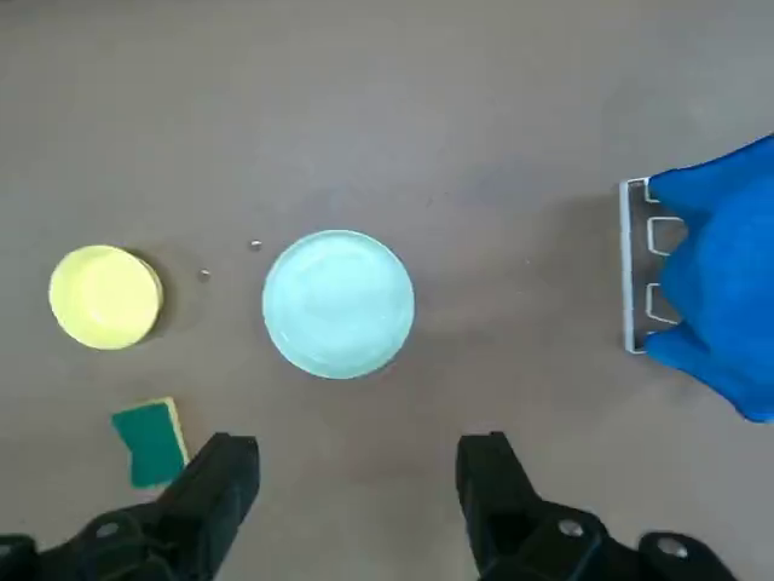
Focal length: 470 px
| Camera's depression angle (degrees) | 82 |
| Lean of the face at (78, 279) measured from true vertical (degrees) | 35 |
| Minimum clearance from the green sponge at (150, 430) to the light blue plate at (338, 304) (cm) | 15 |
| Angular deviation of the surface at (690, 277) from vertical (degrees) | 6 |
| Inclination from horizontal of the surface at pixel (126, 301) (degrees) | 1 |
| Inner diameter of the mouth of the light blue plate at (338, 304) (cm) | 17 |
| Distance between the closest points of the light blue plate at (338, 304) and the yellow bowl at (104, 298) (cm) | 11 |
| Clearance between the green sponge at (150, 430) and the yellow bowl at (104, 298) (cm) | 7 |
